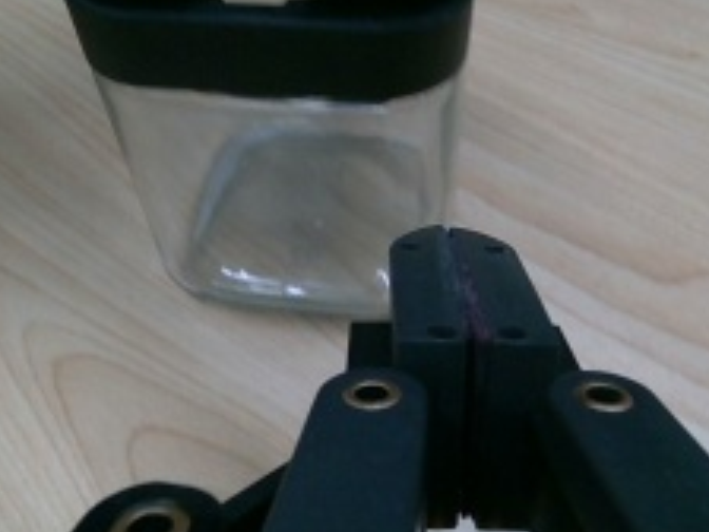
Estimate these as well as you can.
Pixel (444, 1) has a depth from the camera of 111 millimeters.
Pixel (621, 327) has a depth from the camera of 166 millimeters.
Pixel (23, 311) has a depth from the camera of 178 millimeters.
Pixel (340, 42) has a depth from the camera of 110 millimeters.
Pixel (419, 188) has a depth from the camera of 142 millimeters.
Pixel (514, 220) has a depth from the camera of 192 millimeters.
